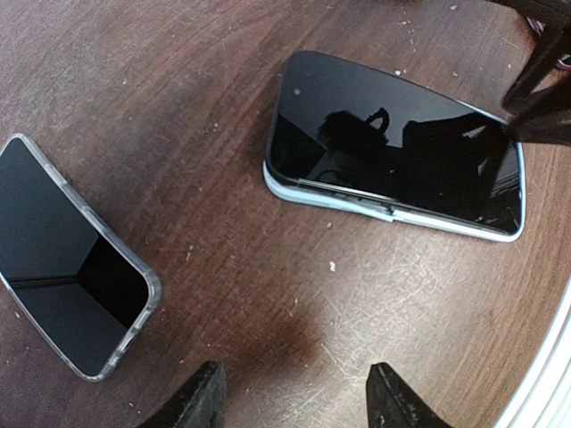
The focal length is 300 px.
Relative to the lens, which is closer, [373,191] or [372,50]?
[373,191]

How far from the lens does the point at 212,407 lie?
0.08 meters

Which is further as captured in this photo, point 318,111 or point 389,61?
point 389,61

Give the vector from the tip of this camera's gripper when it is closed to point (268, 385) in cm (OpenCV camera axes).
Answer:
(-1.4, 2.7, 4.0)

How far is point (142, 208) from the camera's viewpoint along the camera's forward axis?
14.1 cm

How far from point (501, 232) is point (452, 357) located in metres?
0.07

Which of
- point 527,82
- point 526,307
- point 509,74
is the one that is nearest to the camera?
point 527,82

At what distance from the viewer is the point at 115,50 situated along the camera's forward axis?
152mm

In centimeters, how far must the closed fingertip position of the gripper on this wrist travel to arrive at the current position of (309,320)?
4.6

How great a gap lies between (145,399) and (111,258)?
3.03 inches

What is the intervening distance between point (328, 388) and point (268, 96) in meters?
0.15

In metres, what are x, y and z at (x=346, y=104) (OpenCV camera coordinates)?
(0.025, -0.056, 0.133)

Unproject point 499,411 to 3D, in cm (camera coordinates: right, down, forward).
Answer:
(13.2, 12.1, 13.5)

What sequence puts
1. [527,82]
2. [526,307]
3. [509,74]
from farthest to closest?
[509,74] → [526,307] → [527,82]

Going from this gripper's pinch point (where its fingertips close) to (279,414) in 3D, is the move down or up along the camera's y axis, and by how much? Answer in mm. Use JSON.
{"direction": "down", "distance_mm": 43}

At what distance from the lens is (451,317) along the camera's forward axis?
0.465ft

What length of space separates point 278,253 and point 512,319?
14.8cm

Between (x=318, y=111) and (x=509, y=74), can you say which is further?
(x=509, y=74)

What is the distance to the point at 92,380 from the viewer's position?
11.7 cm

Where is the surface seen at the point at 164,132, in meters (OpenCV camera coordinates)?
(-0.069, -0.049, 0.146)

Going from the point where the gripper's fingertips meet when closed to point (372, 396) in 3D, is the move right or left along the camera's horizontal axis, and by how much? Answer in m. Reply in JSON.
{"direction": "right", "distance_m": 0.025}

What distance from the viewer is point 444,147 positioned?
0.448 feet

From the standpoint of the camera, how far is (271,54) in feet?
0.51

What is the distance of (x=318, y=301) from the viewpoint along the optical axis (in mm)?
140

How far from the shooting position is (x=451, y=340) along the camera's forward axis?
140 millimetres

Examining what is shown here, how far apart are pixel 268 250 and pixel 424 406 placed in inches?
3.83

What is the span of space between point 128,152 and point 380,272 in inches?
5.80
